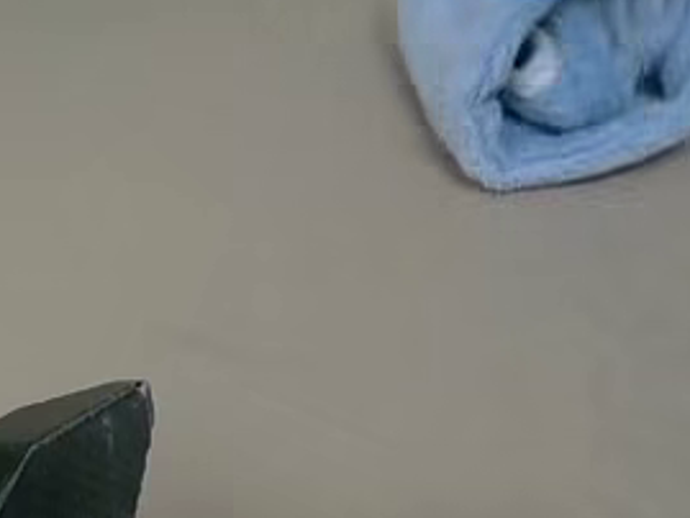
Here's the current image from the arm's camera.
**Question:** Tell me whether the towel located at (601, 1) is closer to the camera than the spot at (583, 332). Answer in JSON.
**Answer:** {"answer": false}

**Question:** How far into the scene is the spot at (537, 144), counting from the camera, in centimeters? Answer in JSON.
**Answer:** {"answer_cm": 29.9}

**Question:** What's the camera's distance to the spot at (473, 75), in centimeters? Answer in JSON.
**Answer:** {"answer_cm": 29.1}

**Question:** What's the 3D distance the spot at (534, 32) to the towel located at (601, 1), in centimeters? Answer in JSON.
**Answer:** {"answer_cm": 2.2}

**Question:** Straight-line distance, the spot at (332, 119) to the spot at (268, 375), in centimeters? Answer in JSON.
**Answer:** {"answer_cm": 12.7}

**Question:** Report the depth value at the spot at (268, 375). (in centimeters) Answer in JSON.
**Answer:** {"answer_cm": 24.0}

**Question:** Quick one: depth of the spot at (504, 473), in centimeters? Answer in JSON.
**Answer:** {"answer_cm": 20.8}

